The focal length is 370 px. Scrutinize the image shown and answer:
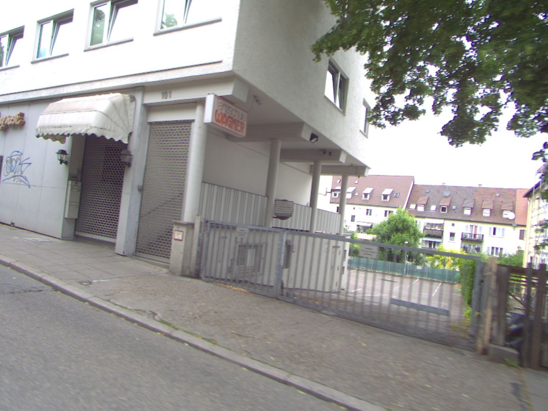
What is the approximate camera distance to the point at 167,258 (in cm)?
841

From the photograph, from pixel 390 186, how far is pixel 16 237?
65.4 metres

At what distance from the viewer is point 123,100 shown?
28.1ft

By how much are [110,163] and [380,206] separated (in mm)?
60724

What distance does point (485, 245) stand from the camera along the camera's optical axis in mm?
57728

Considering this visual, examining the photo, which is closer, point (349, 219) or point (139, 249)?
point (139, 249)

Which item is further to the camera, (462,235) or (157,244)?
(462,235)

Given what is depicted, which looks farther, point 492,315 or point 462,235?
point 462,235

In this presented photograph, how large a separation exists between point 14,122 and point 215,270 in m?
8.41

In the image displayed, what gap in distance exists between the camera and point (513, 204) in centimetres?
5883

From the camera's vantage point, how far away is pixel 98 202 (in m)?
10.9

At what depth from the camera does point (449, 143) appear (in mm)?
7791

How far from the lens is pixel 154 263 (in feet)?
27.2

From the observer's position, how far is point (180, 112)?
8.44 metres

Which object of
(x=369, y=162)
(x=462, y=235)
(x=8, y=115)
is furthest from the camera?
(x=462, y=235)

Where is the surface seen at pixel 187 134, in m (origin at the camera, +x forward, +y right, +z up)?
(10.20, -2.44, 1.91)

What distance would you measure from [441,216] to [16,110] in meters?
61.7

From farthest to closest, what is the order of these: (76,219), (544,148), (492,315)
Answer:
(76,219), (544,148), (492,315)

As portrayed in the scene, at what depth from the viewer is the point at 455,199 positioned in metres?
63.3

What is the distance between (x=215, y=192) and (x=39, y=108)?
22.2ft

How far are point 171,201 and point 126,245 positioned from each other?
1712 millimetres

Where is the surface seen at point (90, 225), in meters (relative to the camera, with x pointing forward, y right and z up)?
(9.93, -5.09, -0.54)

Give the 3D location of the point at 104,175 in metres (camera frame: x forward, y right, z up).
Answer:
(9.76, -4.61, 0.79)
